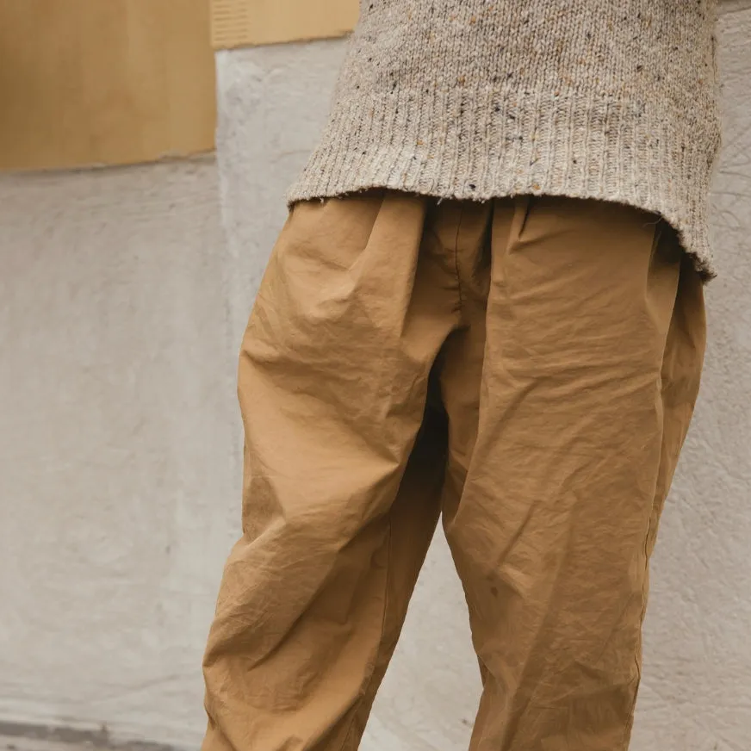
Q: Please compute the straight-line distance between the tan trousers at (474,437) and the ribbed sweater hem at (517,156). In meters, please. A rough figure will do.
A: 0.19 meters
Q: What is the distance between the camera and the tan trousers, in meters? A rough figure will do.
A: 1.23 meters
